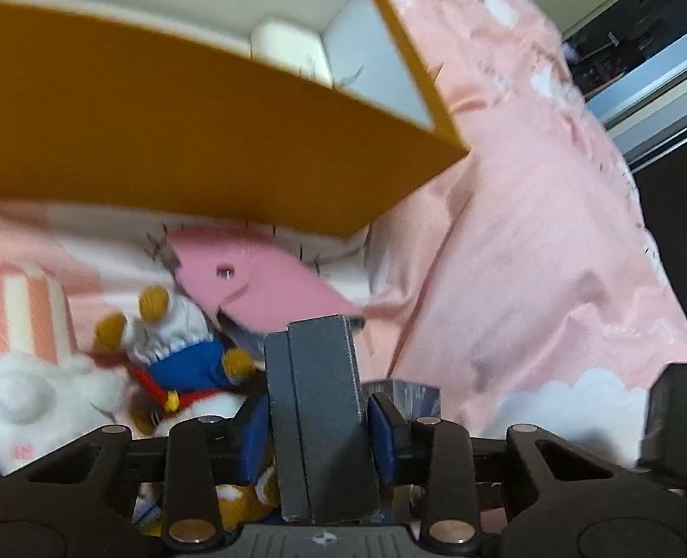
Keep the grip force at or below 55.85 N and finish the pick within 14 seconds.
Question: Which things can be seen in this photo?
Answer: Gripper, dark grey box, orange open box, plush toys, pink item, pink bedding

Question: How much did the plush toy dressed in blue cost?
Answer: Can't tell from the photo

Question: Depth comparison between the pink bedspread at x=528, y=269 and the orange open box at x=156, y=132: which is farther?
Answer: pink bedspread

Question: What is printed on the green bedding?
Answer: The bedding is pink, not green, with white cloud shapes

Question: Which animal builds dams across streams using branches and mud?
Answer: The beaver

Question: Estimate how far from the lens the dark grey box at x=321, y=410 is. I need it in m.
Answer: 0.140

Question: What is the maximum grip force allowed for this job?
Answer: The maximum grip force allowed is 55.85 N.

